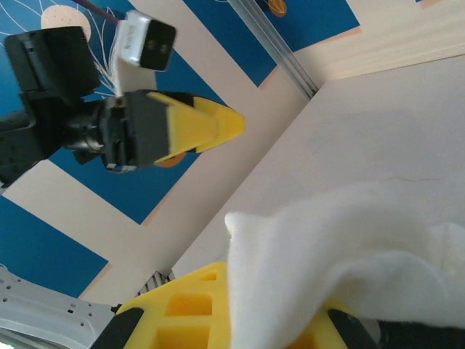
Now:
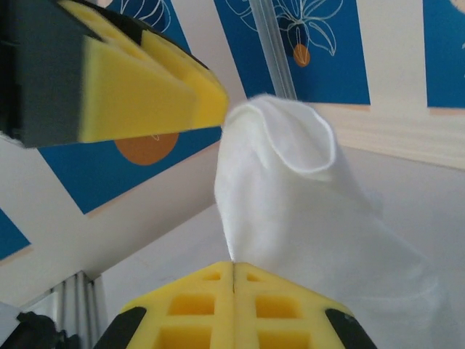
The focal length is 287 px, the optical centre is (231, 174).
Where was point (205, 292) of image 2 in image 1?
on the gripper
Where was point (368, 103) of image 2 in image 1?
[357, 25]
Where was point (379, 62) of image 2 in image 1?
out of view
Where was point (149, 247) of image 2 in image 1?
[203, 234]
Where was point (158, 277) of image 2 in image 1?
[216, 256]
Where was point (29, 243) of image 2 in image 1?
[107, 261]
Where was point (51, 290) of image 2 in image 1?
[139, 293]
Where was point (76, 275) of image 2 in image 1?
[153, 276]
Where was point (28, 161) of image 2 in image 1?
[80, 196]
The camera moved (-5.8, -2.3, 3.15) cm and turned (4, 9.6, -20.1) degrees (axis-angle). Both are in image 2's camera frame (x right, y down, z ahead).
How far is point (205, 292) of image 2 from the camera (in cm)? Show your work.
Match in image 1: it moves with the camera, so can't triangulate
Depth ≈ 7.2 cm
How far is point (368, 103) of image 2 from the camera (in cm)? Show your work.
Match in image 1: (357, 25)
Lens distortion: small
With the camera's turn undone = (357, 25) rotated by (-4, -9.6, 20.1) degrees = (337, 97)
Parallax in x = 337 - 368 = -31 px
Pixels from centre = 337 - 231 = 106 px
Depth = (focal length · move right - pixels from centre · move ahead) / parallax = (287 · (-5.8) - 106 · 3.15) / (-31) = (-1664.6 - 333.9) / (-31) = -1998.5 / (-31) = 64.5 cm
